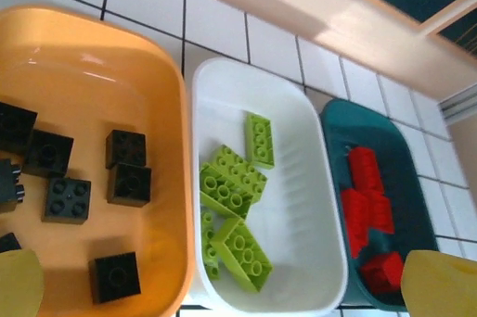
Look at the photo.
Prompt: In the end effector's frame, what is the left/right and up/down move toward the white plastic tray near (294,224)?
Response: right by 84 millimetres; down by 196 millimetres

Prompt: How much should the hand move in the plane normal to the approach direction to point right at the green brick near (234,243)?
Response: right by 14 millimetres; down by 159 millimetres

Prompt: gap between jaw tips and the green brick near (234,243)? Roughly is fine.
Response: 241 millimetres

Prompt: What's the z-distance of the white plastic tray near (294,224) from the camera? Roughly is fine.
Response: 403 millimetres

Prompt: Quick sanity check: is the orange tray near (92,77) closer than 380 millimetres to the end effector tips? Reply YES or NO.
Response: YES

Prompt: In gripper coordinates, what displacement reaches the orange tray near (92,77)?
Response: left by 122 millimetres; down by 36 millimetres; forward by 273 millimetres

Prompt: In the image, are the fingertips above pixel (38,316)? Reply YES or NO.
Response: YES

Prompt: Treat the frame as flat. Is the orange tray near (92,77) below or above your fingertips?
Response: above

